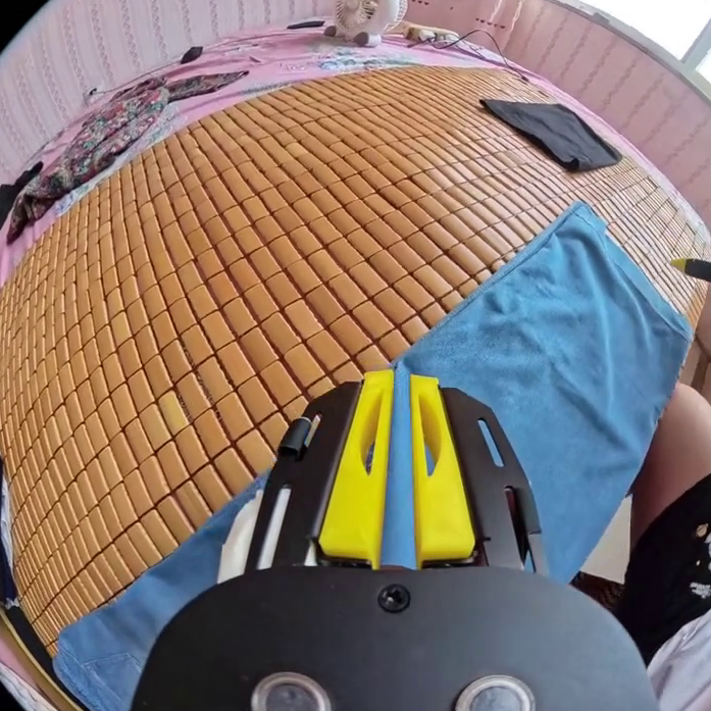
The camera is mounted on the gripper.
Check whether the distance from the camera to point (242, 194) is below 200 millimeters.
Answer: no
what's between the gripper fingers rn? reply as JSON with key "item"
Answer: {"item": "blue fabric garment"}
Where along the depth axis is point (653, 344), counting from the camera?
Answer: about 244 millimeters
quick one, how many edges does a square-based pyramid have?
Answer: Eight edges
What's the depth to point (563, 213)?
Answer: about 320 millimeters
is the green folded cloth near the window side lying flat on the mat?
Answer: That cloth is black, not green; it's lying flat.
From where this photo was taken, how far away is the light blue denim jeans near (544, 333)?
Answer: about 251 millimeters
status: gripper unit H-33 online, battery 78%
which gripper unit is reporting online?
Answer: The unit reporting online is H-33.
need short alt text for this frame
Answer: Gripper over clothes on a tiled bed mat
